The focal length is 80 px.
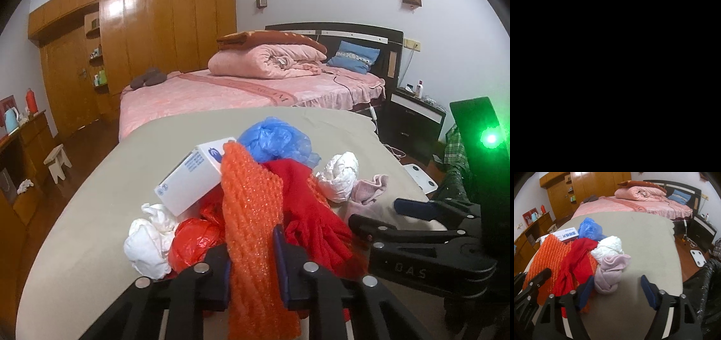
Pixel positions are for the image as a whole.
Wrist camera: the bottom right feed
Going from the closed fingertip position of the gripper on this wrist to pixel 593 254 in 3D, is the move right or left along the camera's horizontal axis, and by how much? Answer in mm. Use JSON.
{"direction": "left", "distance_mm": 42}

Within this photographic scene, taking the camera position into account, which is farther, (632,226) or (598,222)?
(598,222)

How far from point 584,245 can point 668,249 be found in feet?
0.645

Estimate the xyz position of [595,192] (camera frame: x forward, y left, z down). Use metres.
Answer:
(2.127, 0.808, -2.385)

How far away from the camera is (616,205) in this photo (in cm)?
69.4

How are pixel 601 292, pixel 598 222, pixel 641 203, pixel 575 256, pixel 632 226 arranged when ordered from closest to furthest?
pixel 601 292, pixel 575 256, pixel 632 226, pixel 598 222, pixel 641 203

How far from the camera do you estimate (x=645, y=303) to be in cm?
10.0

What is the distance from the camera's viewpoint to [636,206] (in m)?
0.665

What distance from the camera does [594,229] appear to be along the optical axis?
16.0 centimetres

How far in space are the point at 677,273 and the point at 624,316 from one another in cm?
12.7

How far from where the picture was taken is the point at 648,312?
0.290 ft

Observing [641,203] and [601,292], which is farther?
[641,203]

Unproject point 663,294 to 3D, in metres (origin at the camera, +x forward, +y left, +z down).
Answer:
(0.065, -0.047, 0.039)

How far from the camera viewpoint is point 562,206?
7.531 ft

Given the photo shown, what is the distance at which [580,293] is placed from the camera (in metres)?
0.071

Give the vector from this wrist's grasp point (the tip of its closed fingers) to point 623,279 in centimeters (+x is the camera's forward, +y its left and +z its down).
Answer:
(0.2, -0.8, 0.3)

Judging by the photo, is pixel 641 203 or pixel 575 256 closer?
pixel 575 256

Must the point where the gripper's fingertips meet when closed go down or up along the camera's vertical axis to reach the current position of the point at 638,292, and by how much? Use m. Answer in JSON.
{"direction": "down", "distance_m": 0.020}

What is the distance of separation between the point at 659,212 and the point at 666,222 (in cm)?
58.7

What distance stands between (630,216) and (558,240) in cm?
27.7

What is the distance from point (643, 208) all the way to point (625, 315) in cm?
80.3

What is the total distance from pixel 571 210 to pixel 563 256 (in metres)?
3.709

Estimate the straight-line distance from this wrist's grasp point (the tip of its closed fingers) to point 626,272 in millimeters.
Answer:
21

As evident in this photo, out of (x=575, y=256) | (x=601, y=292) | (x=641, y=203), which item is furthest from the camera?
(x=641, y=203)

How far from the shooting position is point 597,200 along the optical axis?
1.343m

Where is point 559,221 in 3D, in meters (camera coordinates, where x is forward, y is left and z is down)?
(2.486, 2.492, -1.531)

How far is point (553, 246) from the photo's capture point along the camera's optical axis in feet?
0.363
